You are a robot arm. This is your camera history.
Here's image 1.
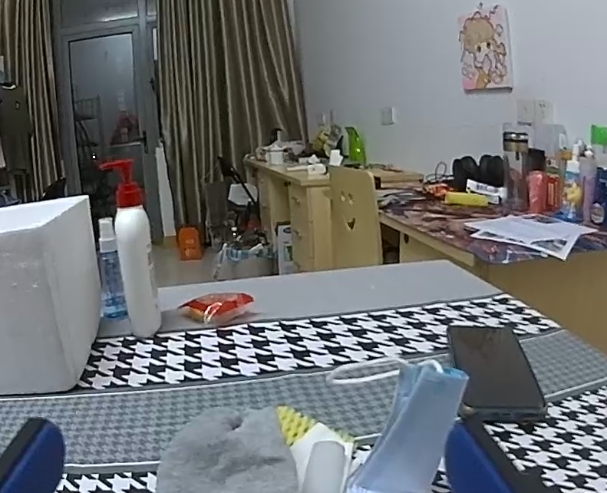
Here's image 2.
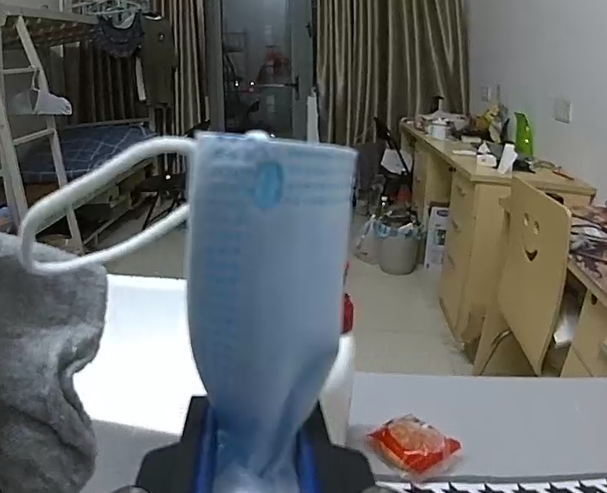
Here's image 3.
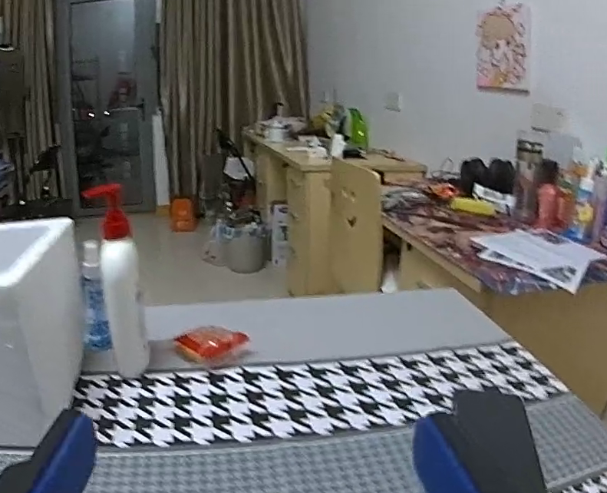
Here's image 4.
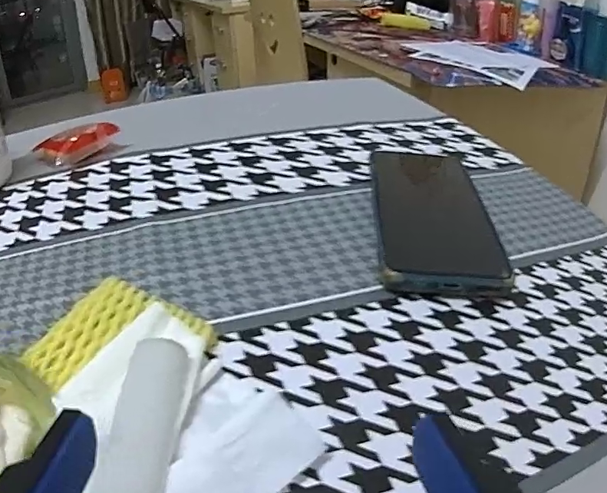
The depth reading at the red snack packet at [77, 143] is 38 centimetres.
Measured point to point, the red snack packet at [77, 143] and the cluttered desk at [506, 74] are 67 centimetres apart.
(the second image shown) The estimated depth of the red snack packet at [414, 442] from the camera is 40 centimetres.
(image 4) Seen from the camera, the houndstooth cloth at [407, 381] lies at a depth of 20 centimetres.
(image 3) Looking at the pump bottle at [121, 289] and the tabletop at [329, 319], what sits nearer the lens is the pump bottle.
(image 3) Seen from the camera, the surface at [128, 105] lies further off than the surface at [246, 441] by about 332 centimetres.
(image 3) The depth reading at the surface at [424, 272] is 101 centimetres.
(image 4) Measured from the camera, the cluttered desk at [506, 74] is 71 centimetres away.
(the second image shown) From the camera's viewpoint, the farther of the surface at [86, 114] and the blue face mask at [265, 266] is the surface at [86, 114].
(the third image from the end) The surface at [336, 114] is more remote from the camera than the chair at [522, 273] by 245 centimetres.
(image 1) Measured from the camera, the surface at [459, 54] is 169 centimetres away.
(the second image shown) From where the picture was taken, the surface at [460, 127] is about 276 centimetres away.
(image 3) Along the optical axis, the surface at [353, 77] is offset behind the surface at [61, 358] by 245 centimetres.
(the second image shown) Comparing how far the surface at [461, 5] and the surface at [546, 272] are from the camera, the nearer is the surface at [546, 272].
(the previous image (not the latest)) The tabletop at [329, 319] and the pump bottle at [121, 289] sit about 28 centimetres from each other.
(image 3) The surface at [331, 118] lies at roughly 295 centimetres from the camera.
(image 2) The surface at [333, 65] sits 352 centimetres from the camera.
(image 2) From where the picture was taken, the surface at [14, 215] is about 175 centimetres away.
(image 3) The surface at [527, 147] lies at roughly 114 centimetres from the camera.
